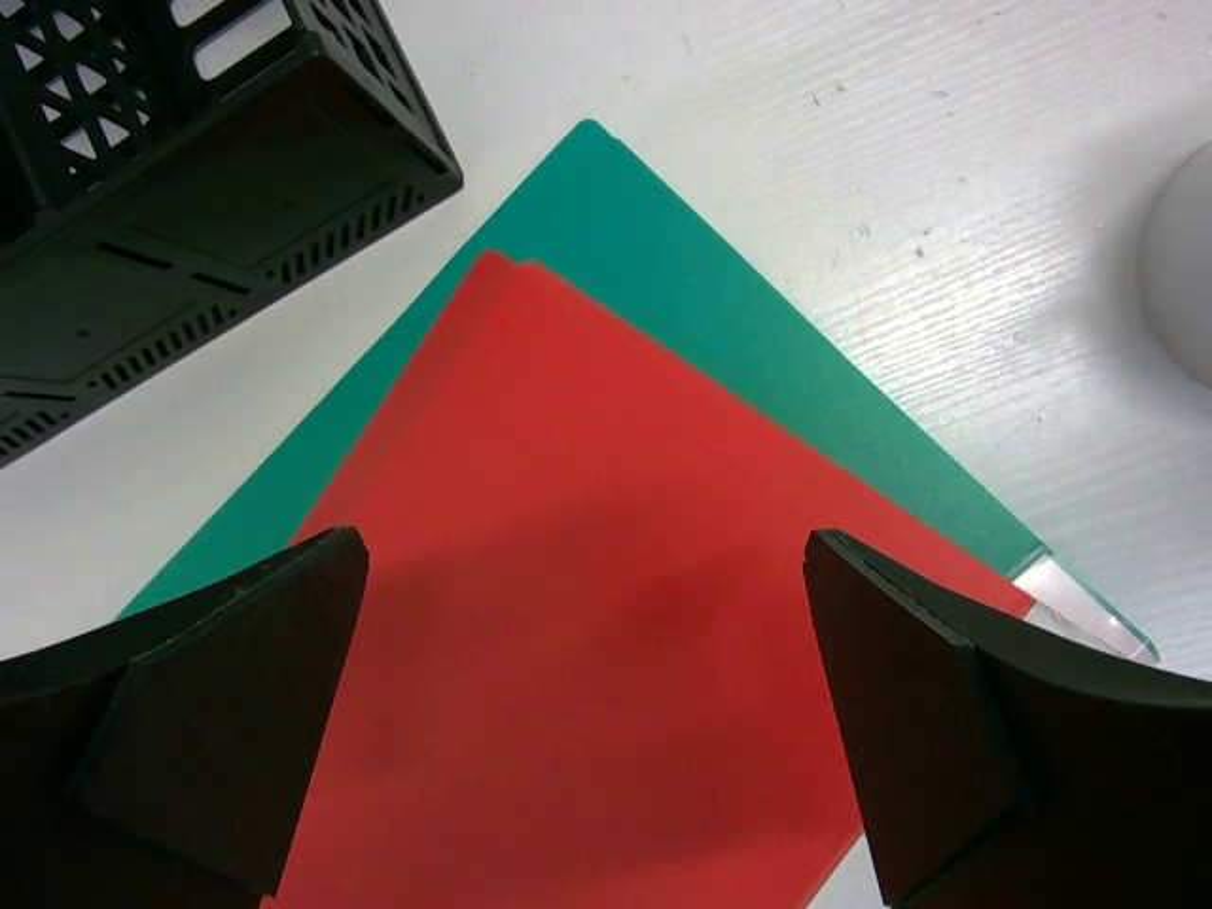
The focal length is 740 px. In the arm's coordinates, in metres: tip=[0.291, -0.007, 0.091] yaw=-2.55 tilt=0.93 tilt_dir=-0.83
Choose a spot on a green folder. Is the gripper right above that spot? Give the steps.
Green folder: pixel (595, 216)
Where the gripper would land: (645, 525)
Error right in the picture ≈ -0.017 m
Error up in the picture ≈ 0.103 m
Picture right, in the arm's axes = (cos(yaw), sin(yaw)) = (cos(-2.55), sin(-2.55)) = (-0.830, -0.558)
Picture up, in the arm's axes = (-sin(yaw), cos(yaw)) = (0.558, -0.830)
Move = error right × picture right + error up × picture up = -0.017 × (-0.830, -0.558) + 0.103 × (0.558, -0.830) = (0.072, -0.076) m
Target = tip + move = (0.291, -0.007) + (0.072, -0.076) = (0.363, -0.083) m
Distance to move = √(0.072² + (-0.076)²) = 0.105 m
Lined up (within 0.02 m)? 0.105 ≥ 0.02, so no
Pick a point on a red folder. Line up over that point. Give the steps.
Red folder: pixel (582, 718)
Where the gripper would land: (645, 525)
Error right in the picture ≈ -0.020 m
Error up in the picture ≈ -0.060 m
Picture right, in the arm's axes = (cos(yaw), sin(yaw)) = (cos(-2.55), sin(-2.55)) = (-0.830, -0.558)
Picture up, in the arm's axes = (-sin(yaw), cos(yaw)) = (0.558, -0.830)
Move = error right × picture right + error up × picture up = -0.020 × (-0.830, -0.558) + (-0.060) × (0.558, -0.830) = (-0.017, 0.061) m
Target = tip + move = (0.291, -0.007) + (-0.017, 0.061) = (0.274, 0.054) m
Distance to move = √((-0.017)² + 0.061²) = 0.063 m
Already lined up (within 0.02 m)? 0.063 ≥ 0.02, so no
